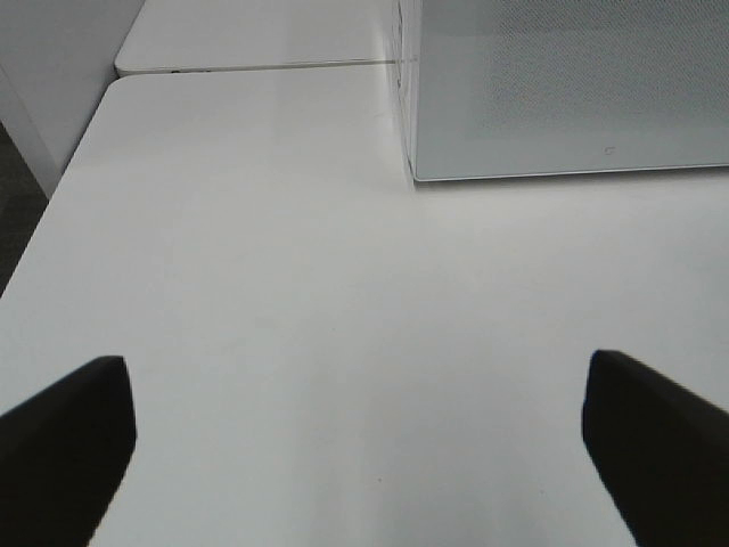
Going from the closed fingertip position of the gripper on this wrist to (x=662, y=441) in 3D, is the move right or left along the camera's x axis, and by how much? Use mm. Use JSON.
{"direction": "right", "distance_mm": 50}

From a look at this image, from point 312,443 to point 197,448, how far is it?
0.076 m

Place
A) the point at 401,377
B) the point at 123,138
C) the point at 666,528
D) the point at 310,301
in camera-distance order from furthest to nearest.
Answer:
the point at 123,138 > the point at 310,301 > the point at 401,377 > the point at 666,528

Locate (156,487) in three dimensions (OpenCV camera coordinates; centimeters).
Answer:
(-13.0, 15.1, 35.8)

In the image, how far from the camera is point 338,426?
1.248ft

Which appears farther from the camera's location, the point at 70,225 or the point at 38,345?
the point at 70,225

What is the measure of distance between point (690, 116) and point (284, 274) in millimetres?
367

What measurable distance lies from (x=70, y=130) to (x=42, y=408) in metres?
0.599

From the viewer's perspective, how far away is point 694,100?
466 mm

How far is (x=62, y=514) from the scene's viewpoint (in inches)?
3.68

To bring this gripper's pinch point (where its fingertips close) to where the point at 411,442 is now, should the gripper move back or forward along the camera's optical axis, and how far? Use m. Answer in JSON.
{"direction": "forward", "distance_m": 0.250}

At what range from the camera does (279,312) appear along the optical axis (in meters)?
0.446

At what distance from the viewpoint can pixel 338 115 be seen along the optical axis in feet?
2.035

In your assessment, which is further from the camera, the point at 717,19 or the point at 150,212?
the point at 150,212

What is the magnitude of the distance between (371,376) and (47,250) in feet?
1.030

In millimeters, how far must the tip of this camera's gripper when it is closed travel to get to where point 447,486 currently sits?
264

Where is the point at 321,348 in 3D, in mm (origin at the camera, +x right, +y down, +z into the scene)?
(-31, 75, 423)

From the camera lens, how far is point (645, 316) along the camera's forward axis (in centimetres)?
42.9

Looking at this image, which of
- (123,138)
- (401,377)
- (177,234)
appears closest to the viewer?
(401,377)

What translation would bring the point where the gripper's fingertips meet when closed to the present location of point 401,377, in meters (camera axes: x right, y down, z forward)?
(0.028, 0.061, 0.283)

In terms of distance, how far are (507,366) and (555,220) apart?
158mm

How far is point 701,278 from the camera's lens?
1.476 ft

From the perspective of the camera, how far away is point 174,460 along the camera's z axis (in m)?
0.369

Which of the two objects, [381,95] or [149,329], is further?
[381,95]

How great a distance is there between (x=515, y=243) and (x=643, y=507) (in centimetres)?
39.4

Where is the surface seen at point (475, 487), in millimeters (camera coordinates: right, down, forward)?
(70, 148, 351)

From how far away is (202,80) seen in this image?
680 millimetres
